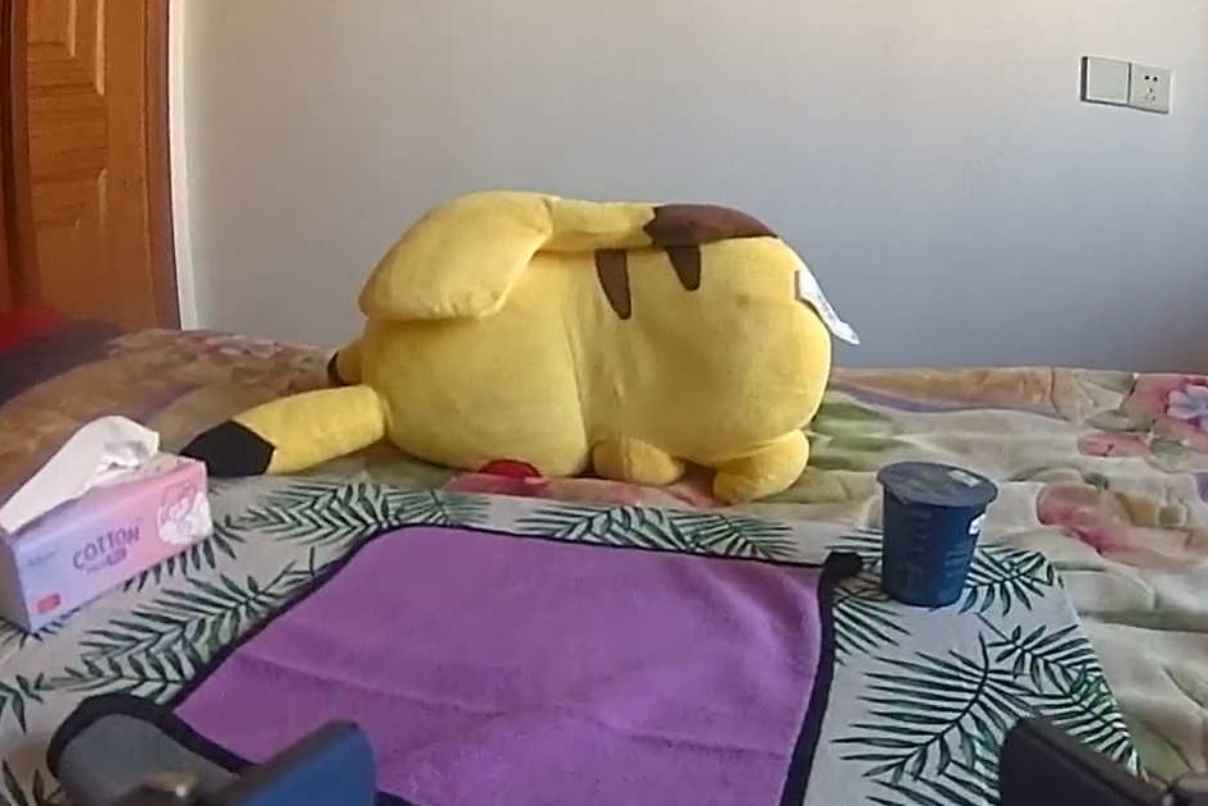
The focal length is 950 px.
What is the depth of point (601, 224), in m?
0.712
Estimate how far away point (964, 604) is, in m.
0.520
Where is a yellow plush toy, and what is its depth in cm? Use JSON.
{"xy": [547, 333], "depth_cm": 70.5}
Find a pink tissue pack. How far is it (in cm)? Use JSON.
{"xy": [108, 535], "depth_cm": 46.9}
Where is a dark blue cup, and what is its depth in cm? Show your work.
Location: (938, 505)
Edges: (938, 463), (938, 605)
Size in pixels = 605 − 463 = 142 px
Physical size ≈ 8.0 cm
Distance from the camera = focal length × physical size ÷ size in pixels = 950 × 8.0 ÷ 142 = 53.5 cm
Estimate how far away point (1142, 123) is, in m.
1.449
